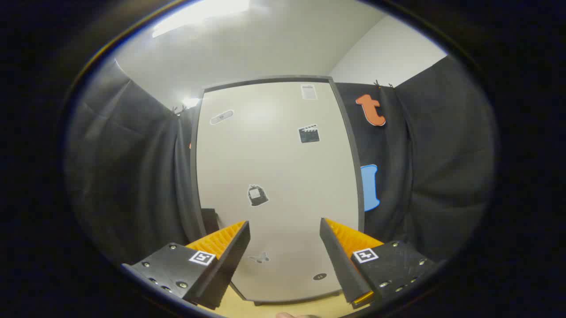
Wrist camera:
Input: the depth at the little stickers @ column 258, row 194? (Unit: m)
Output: 0.264 m
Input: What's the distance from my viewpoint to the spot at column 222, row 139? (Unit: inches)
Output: 10.9 in
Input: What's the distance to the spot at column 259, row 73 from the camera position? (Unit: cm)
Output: 140.9 cm
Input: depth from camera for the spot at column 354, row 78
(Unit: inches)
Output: 41.9 in
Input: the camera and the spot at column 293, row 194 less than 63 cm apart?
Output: Yes
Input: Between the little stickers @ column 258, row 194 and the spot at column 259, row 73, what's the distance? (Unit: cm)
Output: 179.2 cm
